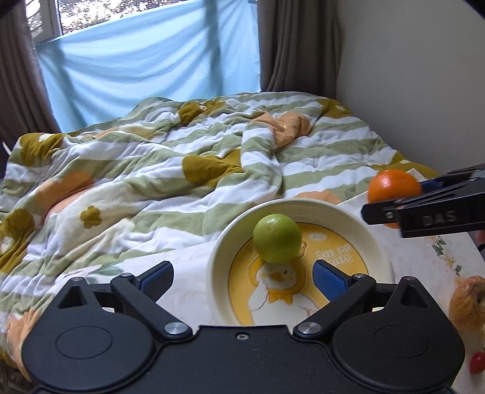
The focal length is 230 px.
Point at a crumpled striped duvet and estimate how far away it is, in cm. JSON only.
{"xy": [170, 169], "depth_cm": 58.9}
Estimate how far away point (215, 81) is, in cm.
117.6
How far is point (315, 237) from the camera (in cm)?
26.1
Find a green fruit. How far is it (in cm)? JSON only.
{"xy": [277, 238], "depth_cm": 21.7}
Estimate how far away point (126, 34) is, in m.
0.804
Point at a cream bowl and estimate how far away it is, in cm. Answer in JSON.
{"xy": [380, 251], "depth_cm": 21.4}
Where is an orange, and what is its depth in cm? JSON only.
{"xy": [393, 186], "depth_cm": 16.0}
